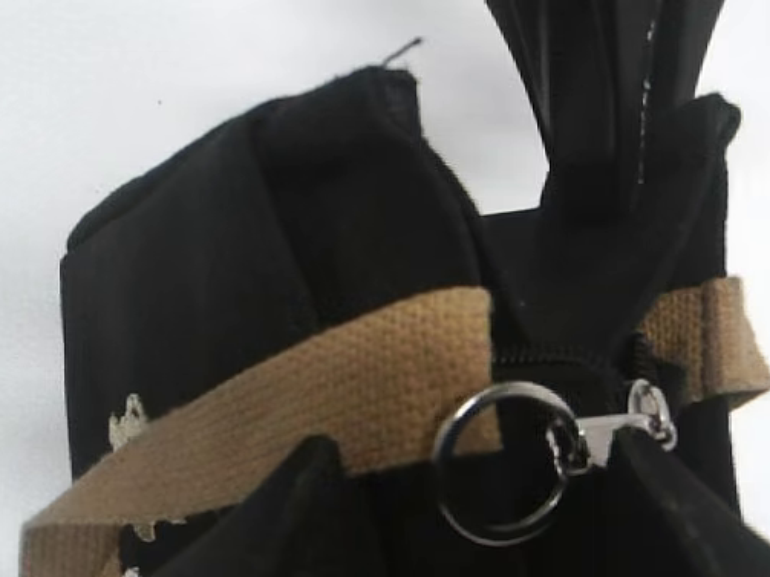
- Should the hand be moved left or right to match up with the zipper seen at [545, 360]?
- Right.
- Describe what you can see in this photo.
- A black fabric pouch or bag with tan woven straps lies on a pale surface. It has a zipper with a silver metal pull and a large metal ring attached. Dark gripper fingers reach in from the bottom edge, and another black piece stretches up to the top of the view.
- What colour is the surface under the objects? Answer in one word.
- White
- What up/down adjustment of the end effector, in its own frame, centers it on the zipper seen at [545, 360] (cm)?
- 2.0 cm up.
